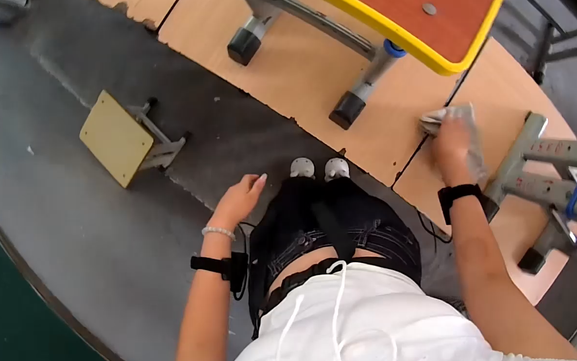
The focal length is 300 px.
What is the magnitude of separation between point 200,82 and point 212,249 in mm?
1060

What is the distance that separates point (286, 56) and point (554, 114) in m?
0.687

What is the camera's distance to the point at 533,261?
56.3 cm

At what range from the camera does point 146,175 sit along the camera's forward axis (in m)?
1.215

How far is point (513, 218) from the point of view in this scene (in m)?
0.646

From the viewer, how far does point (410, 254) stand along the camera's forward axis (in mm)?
439

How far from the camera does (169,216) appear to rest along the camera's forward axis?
3.595ft

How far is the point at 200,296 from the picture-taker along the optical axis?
40.5 centimetres

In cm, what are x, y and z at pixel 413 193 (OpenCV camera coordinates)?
(26.8, 2.8, 60.4)

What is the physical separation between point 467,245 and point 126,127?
1.103m

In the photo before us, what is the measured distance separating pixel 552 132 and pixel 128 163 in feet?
4.399

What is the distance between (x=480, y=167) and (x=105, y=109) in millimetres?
1234

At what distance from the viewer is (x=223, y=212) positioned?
1.624 feet

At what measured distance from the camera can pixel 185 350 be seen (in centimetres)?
34.2

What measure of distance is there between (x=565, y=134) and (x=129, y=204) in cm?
138.6

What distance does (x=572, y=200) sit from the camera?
0.312m

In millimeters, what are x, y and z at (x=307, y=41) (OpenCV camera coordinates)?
(40, -294, 587)

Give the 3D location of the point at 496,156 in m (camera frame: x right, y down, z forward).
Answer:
(0.475, -0.054, 0.564)
